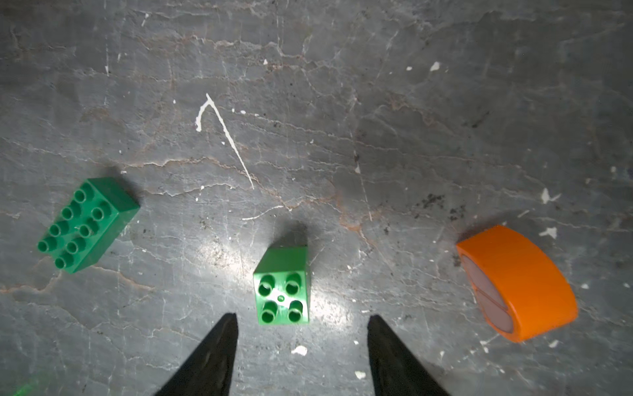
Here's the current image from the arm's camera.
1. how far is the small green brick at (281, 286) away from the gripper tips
4 cm
